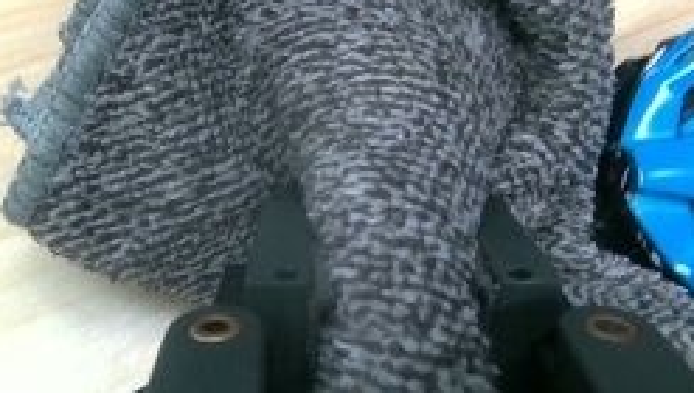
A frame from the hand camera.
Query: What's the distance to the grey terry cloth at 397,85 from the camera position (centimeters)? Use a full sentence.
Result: Seen from the camera, the grey terry cloth at 397,85 lies at a depth of 8.1 centimeters.
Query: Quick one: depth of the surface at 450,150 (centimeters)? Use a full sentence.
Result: From the lens, the surface at 450,150 is about 8.1 centimeters away.
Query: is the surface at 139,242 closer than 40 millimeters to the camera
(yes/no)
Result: No.
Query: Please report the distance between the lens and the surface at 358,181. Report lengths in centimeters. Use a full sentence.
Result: The estimated depth of the surface at 358,181 from the camera is 7.6 centimeters.
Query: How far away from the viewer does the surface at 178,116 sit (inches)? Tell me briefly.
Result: The surface at 178,116 is at a depth of 3.5 inches.
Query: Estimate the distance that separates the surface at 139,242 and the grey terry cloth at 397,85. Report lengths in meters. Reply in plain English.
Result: Straight-line distance, the surface at 139,242 to the grey terry cloth at 397,85: 0.046 meters.
